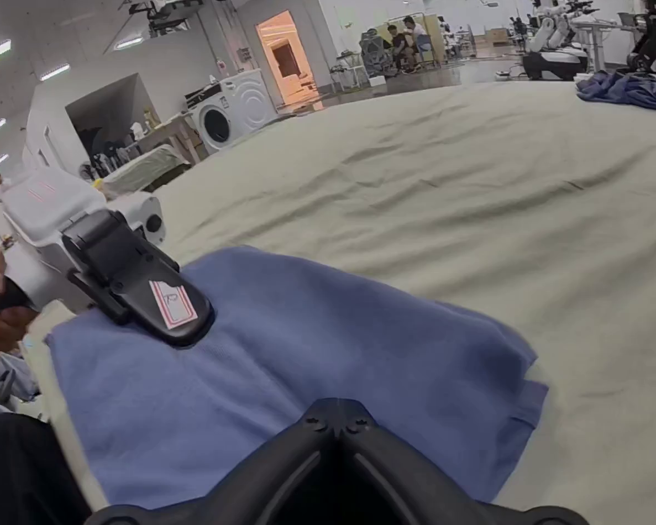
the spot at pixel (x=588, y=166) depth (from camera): 24.0 cm.
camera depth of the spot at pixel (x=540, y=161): 27.4 cm.
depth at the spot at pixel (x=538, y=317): 14.1 cm.
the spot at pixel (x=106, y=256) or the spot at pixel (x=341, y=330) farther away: The spot at pixel (x=106, y=256).
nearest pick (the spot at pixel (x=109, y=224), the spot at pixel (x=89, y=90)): The spot at pixel (x=109, y=224).
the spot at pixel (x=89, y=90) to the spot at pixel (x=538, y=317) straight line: 760.9 cm.
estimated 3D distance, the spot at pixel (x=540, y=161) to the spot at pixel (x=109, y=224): 38.8 cm.
